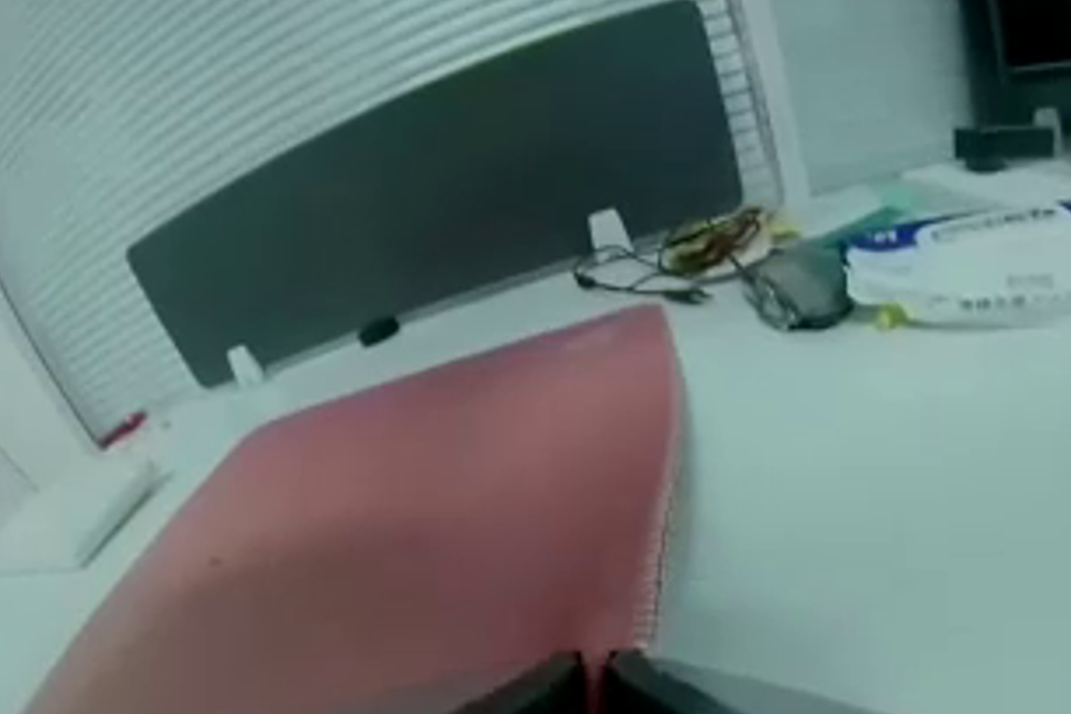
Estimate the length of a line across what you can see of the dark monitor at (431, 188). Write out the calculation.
Real span ~ 23.3 cm
Endpoints: (400, 95), (467, 291)
Apparent span = sqrt((467 - 400)**2 + (291 - 95)**2) = 207 px
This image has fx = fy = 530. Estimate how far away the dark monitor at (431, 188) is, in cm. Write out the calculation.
Depth = focal length * real span / apparent span = 530 * 23.3 / 207 = 59.7 cm
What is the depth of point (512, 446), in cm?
28.6
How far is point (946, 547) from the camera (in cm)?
16.1
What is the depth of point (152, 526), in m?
0.38
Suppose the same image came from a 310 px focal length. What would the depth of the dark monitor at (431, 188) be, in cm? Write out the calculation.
Depth = focal length * real span / apparent span = 310 * 23.3 / 207 = 34.9 cm
